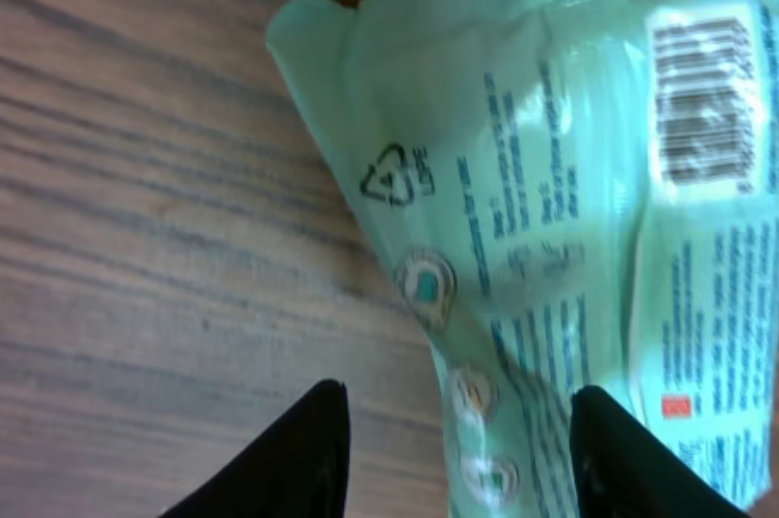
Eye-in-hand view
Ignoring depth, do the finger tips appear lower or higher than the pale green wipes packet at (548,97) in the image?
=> Lower.
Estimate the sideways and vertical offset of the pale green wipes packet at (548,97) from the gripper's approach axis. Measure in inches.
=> 0.5 in right / 2.0 in up.
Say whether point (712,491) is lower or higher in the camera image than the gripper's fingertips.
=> Lower.
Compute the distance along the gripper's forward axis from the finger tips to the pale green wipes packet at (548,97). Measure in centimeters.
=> 1.6 cm.
